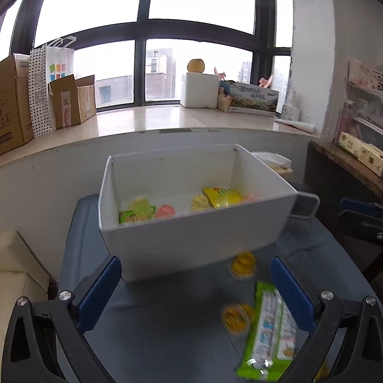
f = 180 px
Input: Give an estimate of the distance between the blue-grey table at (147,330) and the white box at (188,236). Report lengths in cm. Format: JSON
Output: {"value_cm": 14.1}
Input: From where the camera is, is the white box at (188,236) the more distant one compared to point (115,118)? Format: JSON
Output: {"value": false}
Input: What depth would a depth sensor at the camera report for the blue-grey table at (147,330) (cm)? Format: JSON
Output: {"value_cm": 17.9}
